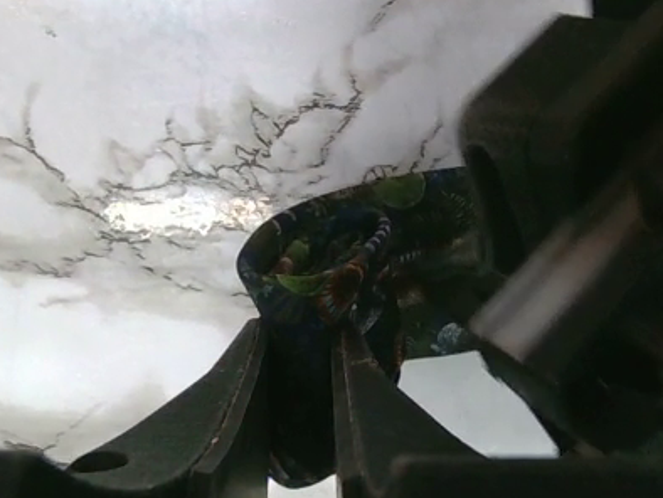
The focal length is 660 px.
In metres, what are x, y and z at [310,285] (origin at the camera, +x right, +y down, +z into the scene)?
(-0.004, 0.007, 0.128)

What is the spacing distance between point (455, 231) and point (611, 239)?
0.11 meters

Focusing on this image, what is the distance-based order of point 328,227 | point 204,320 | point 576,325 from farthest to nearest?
point 204,320, point 328,227, point 576,325

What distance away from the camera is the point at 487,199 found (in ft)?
0.28

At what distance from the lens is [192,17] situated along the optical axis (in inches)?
6.90

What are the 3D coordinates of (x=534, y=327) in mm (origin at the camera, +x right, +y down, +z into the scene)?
(19, 7, 60)

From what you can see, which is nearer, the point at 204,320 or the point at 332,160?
the point at 332,160

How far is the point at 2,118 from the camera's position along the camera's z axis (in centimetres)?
18.7

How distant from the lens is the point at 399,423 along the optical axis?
0.289 ft

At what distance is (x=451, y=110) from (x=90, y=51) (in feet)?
0.33

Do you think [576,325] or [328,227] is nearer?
[576,325]

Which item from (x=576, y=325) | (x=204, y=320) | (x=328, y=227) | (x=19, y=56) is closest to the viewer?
(x=576, y=325)

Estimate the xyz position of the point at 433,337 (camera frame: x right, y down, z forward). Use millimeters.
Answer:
(27, 24, 178)

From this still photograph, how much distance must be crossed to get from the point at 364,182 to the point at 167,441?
120mm

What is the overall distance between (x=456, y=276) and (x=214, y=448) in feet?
0.34

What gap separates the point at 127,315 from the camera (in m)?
0.21

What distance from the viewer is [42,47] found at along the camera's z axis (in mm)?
180

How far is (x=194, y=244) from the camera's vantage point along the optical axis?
199 mm

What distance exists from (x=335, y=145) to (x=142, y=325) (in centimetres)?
8.5

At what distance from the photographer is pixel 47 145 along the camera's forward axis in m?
0.19

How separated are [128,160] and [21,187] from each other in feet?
0.11

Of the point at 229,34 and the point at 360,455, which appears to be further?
the point at 229,34

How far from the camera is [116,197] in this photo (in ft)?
0.64
